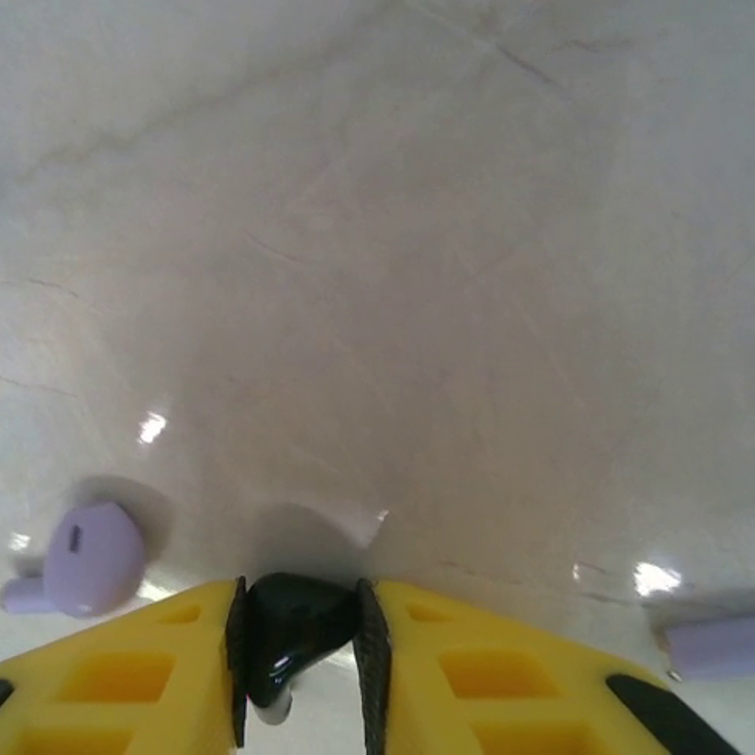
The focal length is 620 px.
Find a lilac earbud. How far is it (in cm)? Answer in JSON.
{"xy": [95, 559], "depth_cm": 9.1}
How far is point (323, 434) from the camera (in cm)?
8.2
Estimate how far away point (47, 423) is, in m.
0.09
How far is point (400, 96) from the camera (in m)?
0.06
